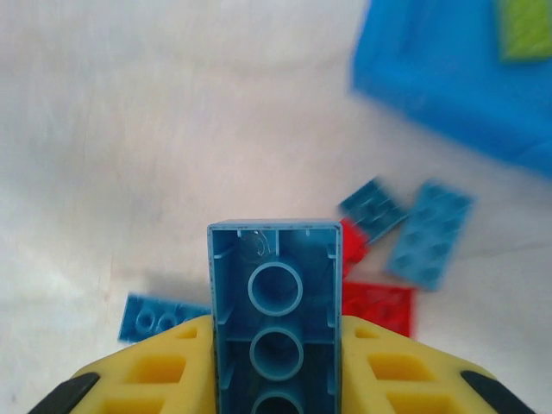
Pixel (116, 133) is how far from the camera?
~0.297 metres.
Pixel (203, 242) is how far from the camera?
~0.254 metres.
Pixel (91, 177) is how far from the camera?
~0.290 metres.
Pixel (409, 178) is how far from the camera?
~0.236 metres.
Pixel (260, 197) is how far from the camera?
~0.255 metres.
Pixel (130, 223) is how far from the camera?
~0.270 metres.
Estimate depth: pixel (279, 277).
~0.083 metres.
